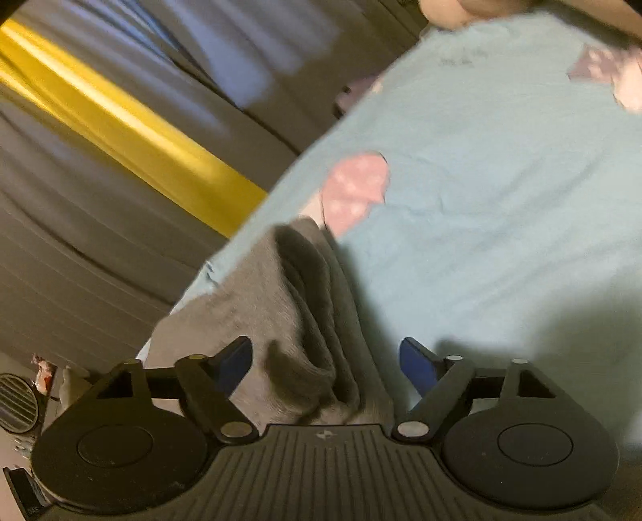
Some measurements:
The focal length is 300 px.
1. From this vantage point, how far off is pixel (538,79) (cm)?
19.8cm
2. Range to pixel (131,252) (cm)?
112.2cm
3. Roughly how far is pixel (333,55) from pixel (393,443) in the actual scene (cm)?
132.6cm
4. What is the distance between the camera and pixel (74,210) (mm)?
933mm
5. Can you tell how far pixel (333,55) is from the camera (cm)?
99.6cm
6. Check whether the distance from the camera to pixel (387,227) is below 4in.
No
